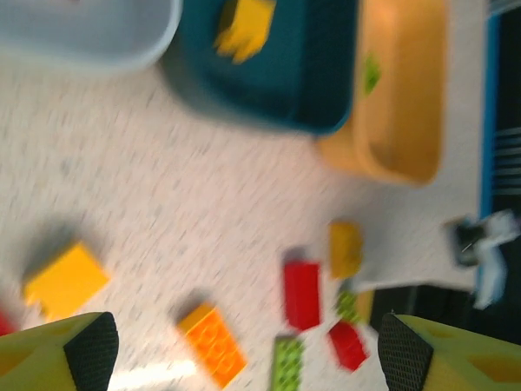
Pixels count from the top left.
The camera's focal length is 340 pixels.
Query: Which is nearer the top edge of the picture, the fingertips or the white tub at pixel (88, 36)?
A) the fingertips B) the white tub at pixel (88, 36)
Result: B
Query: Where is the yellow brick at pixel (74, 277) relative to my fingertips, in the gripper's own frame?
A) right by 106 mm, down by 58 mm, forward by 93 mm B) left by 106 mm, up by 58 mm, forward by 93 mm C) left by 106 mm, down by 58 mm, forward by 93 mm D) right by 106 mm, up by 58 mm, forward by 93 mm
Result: C
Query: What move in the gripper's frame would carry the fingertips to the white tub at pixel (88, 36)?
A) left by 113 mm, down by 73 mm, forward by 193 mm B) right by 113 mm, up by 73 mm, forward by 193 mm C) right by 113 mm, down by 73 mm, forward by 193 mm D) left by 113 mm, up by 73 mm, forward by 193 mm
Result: D
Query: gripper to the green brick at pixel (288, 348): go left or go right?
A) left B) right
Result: B
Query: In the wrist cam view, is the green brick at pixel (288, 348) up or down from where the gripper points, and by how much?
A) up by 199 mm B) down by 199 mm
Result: B
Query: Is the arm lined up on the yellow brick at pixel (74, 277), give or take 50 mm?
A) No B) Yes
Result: A
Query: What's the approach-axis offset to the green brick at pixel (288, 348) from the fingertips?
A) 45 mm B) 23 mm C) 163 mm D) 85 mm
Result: C
